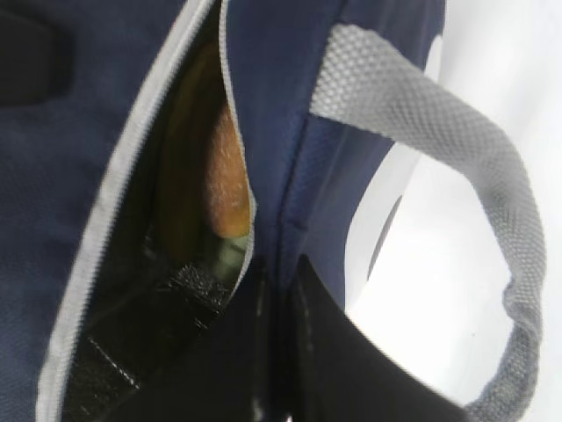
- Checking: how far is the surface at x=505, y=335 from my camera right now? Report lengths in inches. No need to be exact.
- Depth: 12 inches.
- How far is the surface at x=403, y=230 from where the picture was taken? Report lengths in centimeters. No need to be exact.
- I'd say 31 centimeters.
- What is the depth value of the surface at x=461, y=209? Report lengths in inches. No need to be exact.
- About 12 inches from the camera.
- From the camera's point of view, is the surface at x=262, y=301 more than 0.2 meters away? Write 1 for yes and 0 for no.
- 0
